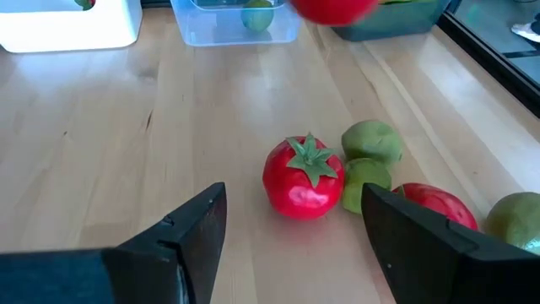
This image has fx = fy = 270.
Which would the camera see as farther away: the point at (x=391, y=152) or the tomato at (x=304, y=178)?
point at (x=391, y=152)
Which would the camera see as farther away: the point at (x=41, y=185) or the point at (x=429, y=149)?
point at (x=429, y=149)
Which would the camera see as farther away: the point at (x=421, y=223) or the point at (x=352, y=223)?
point at (x=352, y=223)
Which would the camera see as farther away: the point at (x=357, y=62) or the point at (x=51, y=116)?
point at (x=357, y=62)
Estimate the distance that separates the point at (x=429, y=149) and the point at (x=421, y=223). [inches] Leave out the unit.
10.7
